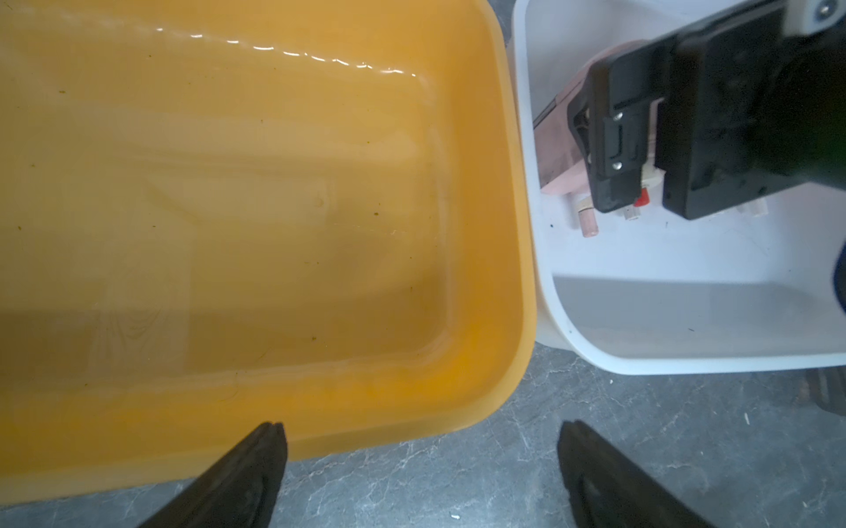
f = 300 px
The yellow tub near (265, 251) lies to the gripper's left.
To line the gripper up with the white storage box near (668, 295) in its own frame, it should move 8.7 inches right and 2.0 inches down.
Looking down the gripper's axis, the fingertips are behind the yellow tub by 4.2 inches.
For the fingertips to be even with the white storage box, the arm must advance 6.3 inches.
